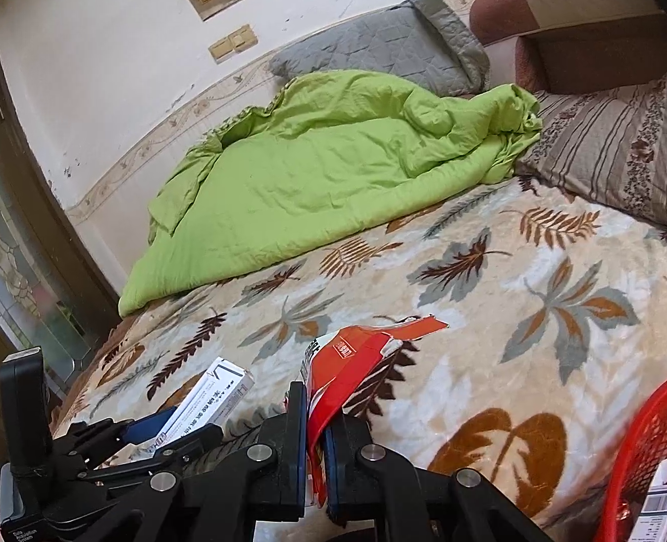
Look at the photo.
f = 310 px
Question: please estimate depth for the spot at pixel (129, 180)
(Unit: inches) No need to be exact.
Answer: 42

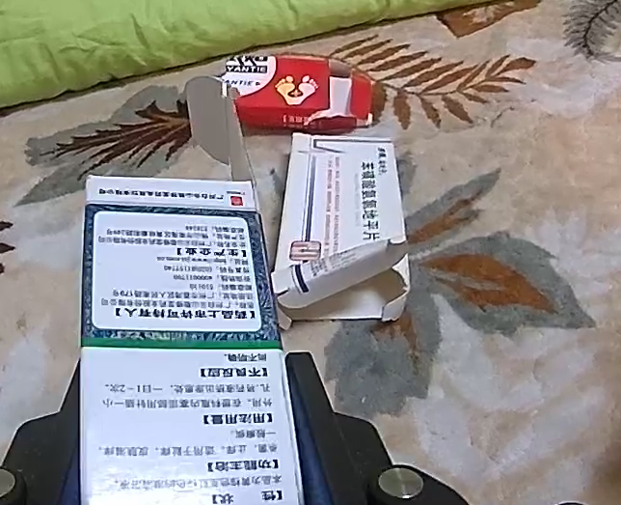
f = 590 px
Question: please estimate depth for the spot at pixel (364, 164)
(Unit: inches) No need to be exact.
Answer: 11

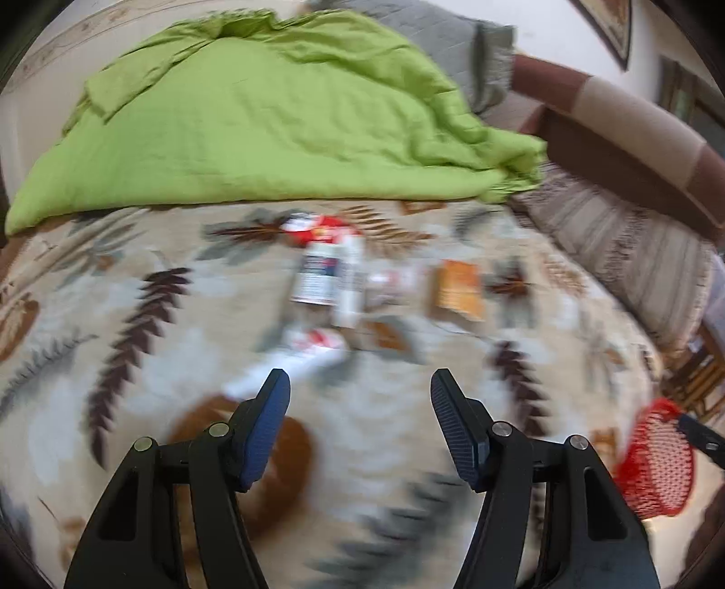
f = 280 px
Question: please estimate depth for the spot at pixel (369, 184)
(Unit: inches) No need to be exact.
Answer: 18

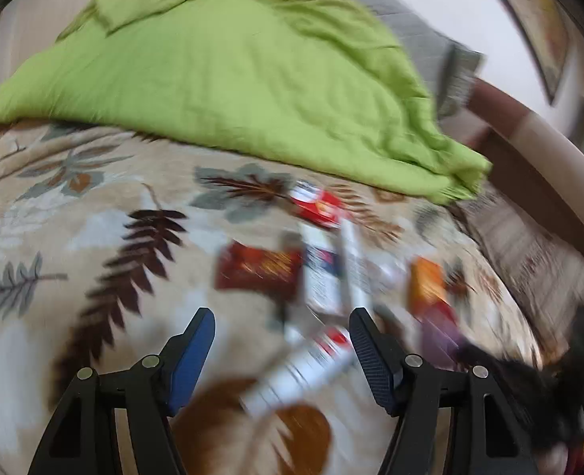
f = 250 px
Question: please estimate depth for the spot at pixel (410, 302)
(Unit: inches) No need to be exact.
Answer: 11

